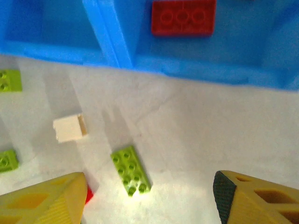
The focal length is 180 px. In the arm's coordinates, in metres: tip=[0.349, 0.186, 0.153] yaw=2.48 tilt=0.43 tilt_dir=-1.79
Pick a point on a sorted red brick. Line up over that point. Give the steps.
Sorted red brick: pixel (183, 17)
Where the gripper would land: (170, 132)
Gap right in the picture ≈ 0.016 m
Gap up in the picture ≈ 0.126 m
Picture right, in the arm's axes = (cos(yaw), sin(yaw)) = (cos(2.48), sin(2.48)) = (-0.789, 0.614)
Picture up, in the arm's axes = (-sin(yaw), cos(yaw)) = (-0.614, -0.789)
Move = gap right × picture right + gap up × picture up = 0.016 × (-0.789, 0.614) + 0.126 × (-0.614, -0.789) = (-0.090, -0.090) m
Target = tip + move = (0.349, 0.186) + (-0.090, -0.090) = (0.259, 0.096) m
Length of the move = √((-0.090)² + (-0.090)²) = 0.127 m
Already lined up (within 0.02 m)? 0.127 ≥ 0.02, so no
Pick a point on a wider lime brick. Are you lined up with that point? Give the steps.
Wider lime brick: pixel (131, 169)
Where the gripper would land: (170, 132)
Gap right in the picture ≈ -0.049 m
Gap up in the picture ≈ -0.047 m
Picture right, in the arm's axes = (cos(yaw), sin(yaw)) = (cos(2.48), sin(2.48)) = (-0.789, 0.614)
Picture up, in the arm's axes = (-sin(yaw), cos(yaw)) = (-0.614, -0.789)
Move = gap right × picture right + gap up × picture up = -0.049 × (-0.789, 0.614) + (-0.047) × (-0.614, -0.789) = (0.068, 0.007) m
Target = tip + move = (0.349, 0.186) + (0.068, 0.007) = (0.417, 0.193) m
Length of the move = √(0.068² + 0.007²) = 0.068 m
Lined up (within 0.02 m)? 0.068 ≥ 0.02, so no
